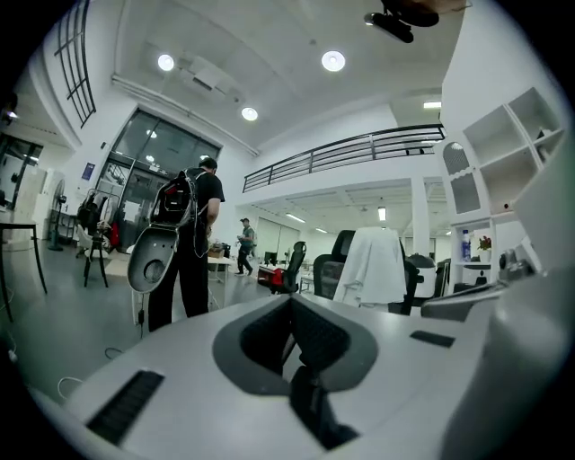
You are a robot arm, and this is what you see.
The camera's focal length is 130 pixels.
which of the point at (233, 269) and the chair seen at (343, 243) does the camera see from farther away
Answer in a sentence.
The point at (233, 269) is more distant.
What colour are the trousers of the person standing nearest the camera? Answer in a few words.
Black
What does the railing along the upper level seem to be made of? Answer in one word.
Metal
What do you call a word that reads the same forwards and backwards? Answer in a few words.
A palindrome
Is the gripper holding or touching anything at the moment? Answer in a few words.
No, it looks empty
